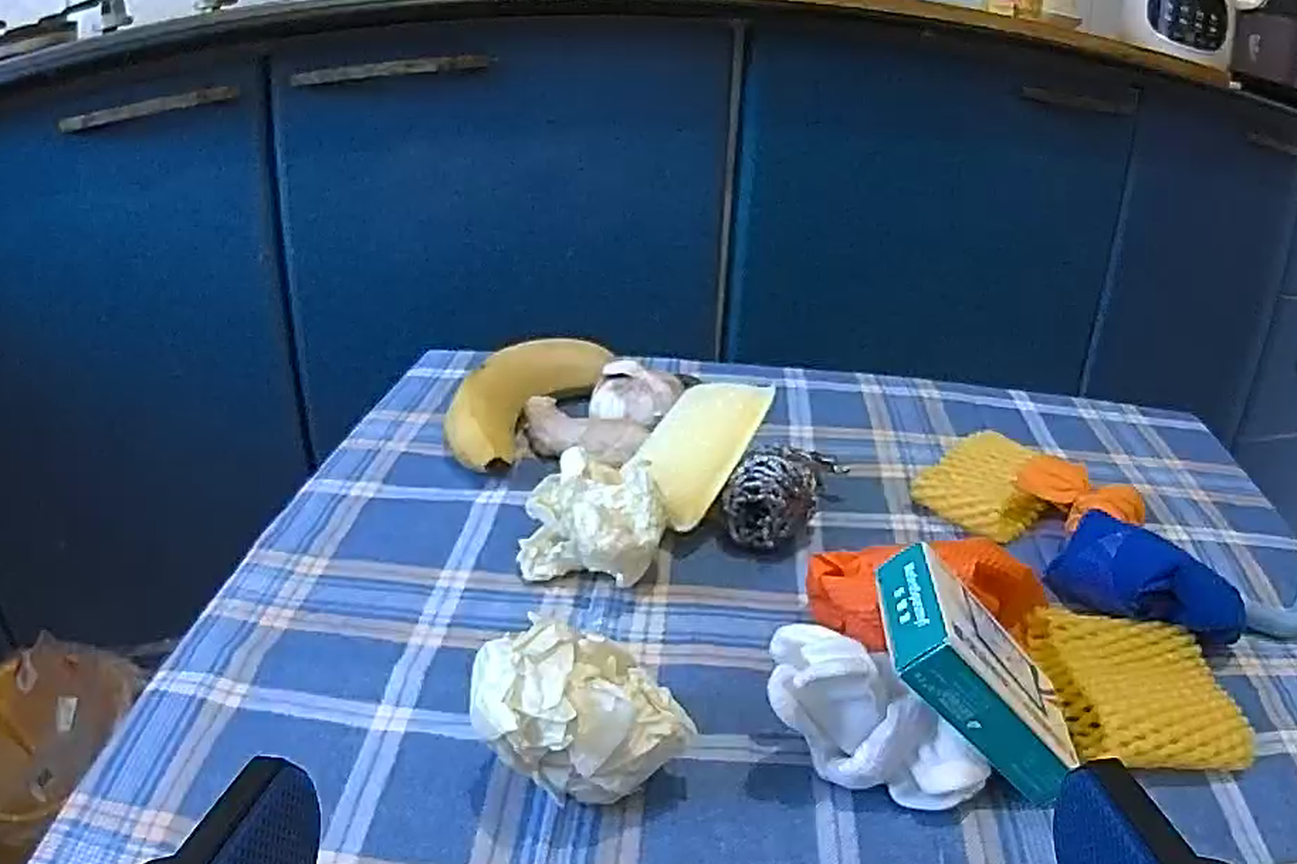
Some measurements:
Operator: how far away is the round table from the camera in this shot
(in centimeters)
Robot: I can't see the round table here.
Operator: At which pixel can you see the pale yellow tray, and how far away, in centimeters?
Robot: [698, 429], 40.9 cm
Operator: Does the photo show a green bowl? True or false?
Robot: False.
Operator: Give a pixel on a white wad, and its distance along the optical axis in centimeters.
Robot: [862, 720], 26.1 cm
